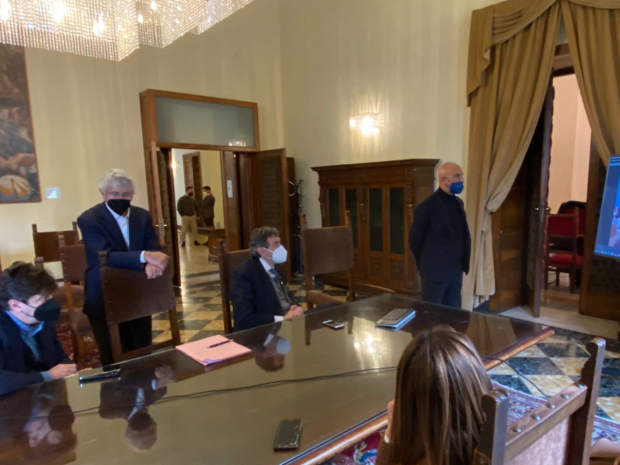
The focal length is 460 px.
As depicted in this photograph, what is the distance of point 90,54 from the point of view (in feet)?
10.1

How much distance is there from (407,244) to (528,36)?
217 cm

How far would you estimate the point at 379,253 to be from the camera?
508 centimetres

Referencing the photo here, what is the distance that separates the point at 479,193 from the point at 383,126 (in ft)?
5.31

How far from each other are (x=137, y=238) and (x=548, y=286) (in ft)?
16.2

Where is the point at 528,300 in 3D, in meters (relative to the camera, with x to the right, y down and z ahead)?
(2.23, 0.70, 4.46)

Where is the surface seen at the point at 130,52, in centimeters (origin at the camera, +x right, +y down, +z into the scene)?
(-118, -119, 323)

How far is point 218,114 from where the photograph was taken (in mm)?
6362

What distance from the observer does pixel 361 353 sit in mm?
1689

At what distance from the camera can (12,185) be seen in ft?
16.3

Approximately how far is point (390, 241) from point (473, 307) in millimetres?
1126

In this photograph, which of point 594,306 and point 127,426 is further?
point 594,306

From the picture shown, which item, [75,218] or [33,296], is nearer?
[33,296]

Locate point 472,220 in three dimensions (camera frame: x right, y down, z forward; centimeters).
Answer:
(155, -11, 425)

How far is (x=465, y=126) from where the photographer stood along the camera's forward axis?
4451 millimetres

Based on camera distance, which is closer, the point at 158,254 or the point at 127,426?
the point at 127,426

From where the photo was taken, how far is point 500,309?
4341mm

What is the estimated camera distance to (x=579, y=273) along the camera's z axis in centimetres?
535

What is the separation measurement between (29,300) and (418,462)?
143 centimetres

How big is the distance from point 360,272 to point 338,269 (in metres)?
2.25

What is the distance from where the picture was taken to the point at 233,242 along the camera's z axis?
7096 millimetres

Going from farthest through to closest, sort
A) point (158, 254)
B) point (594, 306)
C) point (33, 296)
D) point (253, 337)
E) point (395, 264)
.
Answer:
point (395, 264) > point (594, 306) > point (158, 254) > point (253, 337) > point (33, 296)

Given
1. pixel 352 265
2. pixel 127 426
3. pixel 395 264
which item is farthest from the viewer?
pixel 395 264
